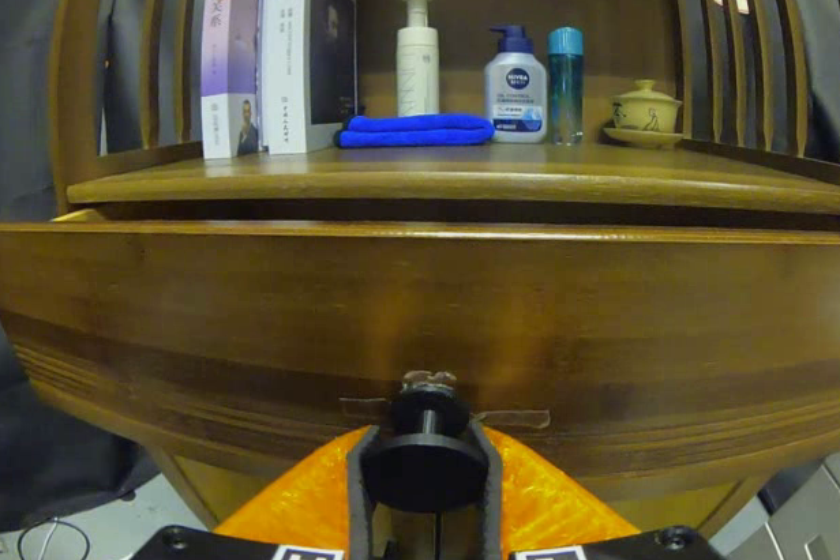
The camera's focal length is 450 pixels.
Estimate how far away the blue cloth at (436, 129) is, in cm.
39.7
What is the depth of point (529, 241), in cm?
13.2
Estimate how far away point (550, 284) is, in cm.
13.6
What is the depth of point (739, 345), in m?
0.139
